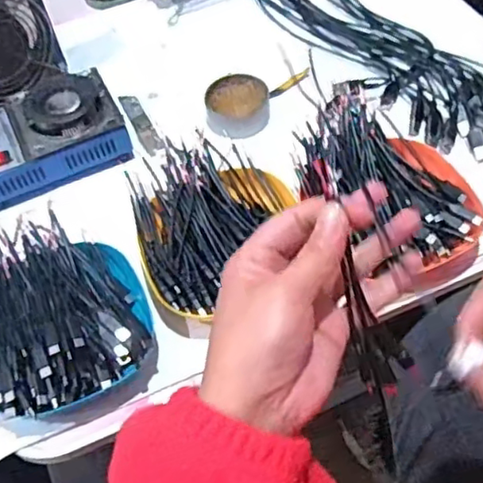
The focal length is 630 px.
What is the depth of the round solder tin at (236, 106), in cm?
63.0
